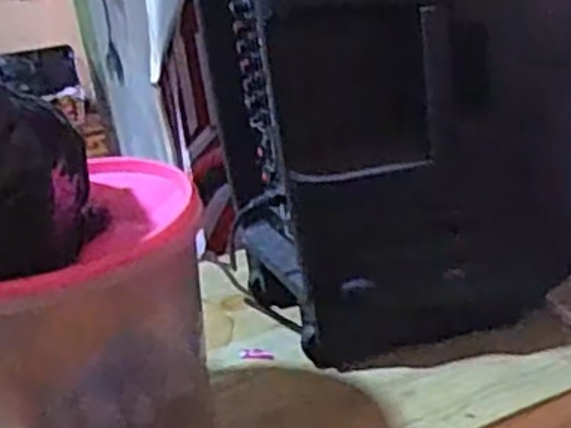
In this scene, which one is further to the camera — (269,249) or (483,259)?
(269,249)

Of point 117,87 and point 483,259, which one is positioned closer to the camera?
point 483,259

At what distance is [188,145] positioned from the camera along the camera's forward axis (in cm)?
133.6

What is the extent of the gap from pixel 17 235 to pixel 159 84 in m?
0.764

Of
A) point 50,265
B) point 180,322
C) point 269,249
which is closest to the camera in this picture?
point 50,265

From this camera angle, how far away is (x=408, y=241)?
2.657 feet

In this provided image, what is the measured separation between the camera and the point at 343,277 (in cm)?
81.6

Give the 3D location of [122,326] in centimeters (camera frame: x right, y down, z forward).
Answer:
(-12.4, 8.7, 65.8)

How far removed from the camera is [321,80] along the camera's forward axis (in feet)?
2.527

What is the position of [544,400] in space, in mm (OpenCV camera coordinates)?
(239, 172, 757)

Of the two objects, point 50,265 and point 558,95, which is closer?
point 50,265

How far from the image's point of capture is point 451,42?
0.741 m

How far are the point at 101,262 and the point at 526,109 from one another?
0.421m

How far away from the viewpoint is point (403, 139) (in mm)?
766

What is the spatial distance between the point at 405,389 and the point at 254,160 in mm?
319

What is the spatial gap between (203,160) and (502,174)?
62.5 centimetres

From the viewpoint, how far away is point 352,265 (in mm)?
813

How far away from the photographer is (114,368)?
2.179 feet

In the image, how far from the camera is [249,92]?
0.899m

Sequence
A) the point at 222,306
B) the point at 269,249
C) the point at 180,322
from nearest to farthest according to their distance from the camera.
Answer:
the point at 180,322
the point at 269,249
the point at 222,306

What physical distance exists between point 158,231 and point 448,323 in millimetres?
345

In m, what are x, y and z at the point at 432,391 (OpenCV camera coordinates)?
(0.142, 0.171, 0.801)

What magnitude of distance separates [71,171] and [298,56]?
0.237 m
